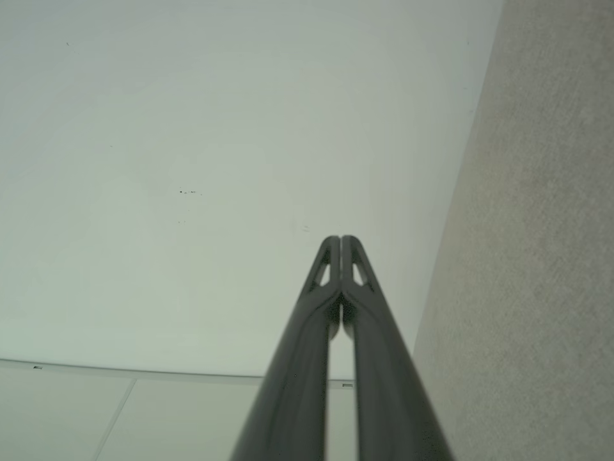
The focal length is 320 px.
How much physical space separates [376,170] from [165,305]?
2.218ft

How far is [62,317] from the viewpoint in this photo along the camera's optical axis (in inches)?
36.79

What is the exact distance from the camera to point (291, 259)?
749mm

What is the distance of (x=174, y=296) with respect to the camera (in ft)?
2.83

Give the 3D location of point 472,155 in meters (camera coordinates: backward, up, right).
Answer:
(-0.301, 0.077, 0.169)

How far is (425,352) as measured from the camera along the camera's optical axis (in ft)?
1.58

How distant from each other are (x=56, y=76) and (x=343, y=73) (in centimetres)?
50.0

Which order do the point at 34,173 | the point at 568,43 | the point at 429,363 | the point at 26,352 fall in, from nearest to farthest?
the point at 568,43 < the point at 429,363 < the point at 34,173 < the point at 26,352

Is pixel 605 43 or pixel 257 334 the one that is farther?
pixel 257 334

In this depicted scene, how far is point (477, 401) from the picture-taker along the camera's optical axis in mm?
275

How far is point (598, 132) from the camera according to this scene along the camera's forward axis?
0.458ft

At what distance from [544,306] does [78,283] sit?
101.6 cm

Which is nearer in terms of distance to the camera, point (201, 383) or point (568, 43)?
point (568, 43)

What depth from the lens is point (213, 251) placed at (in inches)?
29.94

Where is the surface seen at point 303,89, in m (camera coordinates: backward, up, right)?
(-0.527, 0.238, -0.005)

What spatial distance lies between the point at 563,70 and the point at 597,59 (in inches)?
1.02

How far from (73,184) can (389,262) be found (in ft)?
2.32

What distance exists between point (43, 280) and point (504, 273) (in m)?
1.05

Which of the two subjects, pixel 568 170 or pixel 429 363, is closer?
pixel 568 170

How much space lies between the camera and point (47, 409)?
84.4 centimetres

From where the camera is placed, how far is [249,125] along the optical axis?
57.7cm

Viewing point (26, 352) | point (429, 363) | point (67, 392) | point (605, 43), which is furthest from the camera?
point (26, 352)

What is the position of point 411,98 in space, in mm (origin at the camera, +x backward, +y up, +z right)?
(-512, 225, 178)
